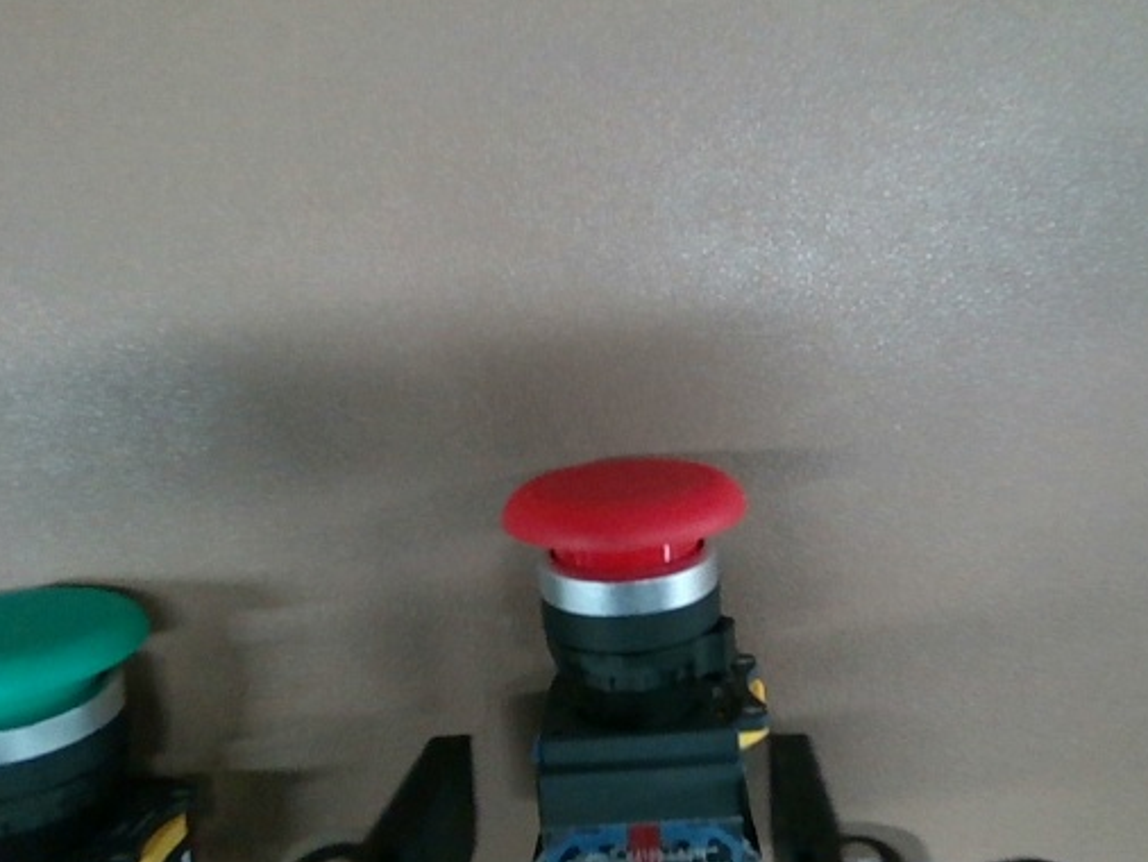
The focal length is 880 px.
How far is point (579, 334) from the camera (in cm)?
15.4
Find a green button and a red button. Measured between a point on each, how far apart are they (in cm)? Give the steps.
Green button: at (28, 652), depth: about 13.7 cm
Red button: at (618, 520), depth: about 13.3 cm
Difference in the image plane: about 9.6 cm
Depth difference = 13.7 - 13.3 = 0.4 cm
Straight-line distance = sqrt(difference in the image plane^2 + depth difference^2) = sqrt(9.6^2 + 0.4^2) = 9.6 cm
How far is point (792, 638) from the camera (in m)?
0.164
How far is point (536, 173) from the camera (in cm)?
15.0
